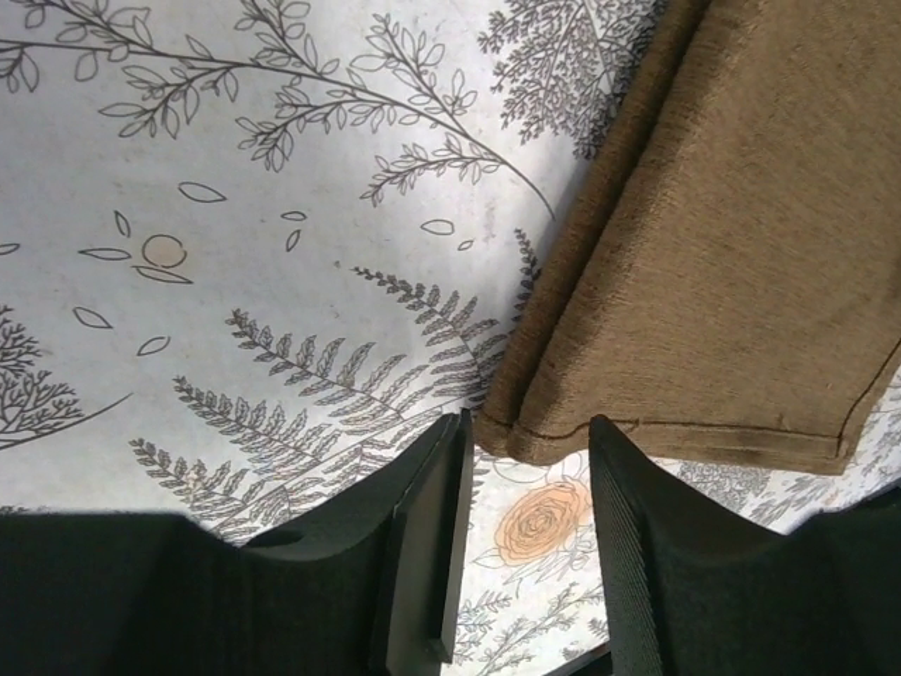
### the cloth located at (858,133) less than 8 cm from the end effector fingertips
No.

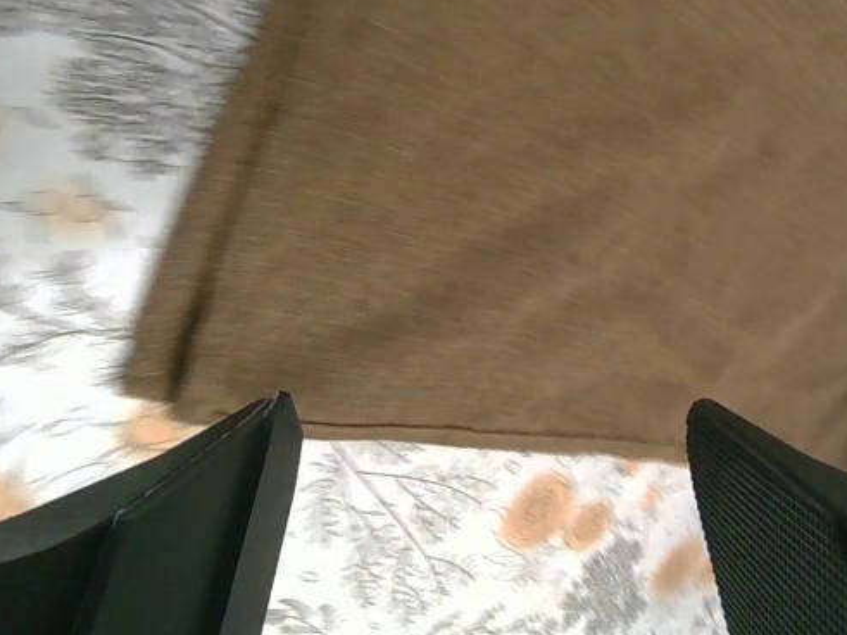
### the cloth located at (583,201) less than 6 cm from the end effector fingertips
No.

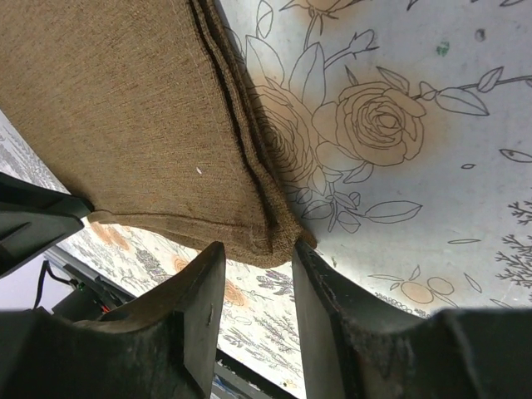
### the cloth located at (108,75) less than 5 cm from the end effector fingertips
No.

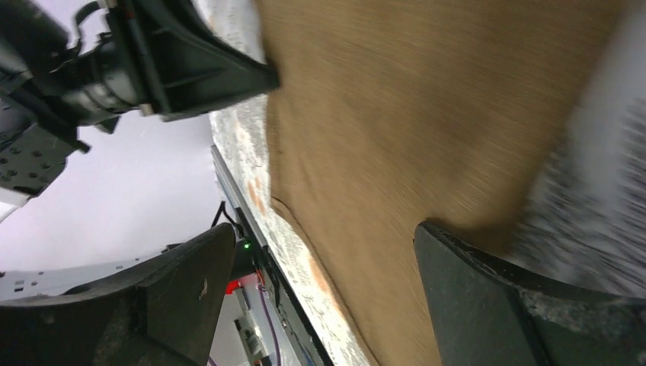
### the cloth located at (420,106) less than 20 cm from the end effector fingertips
Yes.

